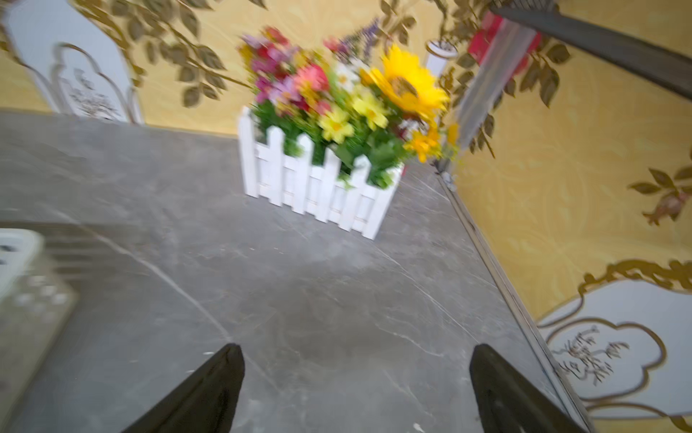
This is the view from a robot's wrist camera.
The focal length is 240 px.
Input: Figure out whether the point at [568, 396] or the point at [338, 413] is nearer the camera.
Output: The point at [338, 413]
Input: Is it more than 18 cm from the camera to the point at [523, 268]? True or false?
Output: True
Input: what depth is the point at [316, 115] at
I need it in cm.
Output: 25.3 cm
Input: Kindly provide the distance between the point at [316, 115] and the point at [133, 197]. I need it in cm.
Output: 26.1 cm
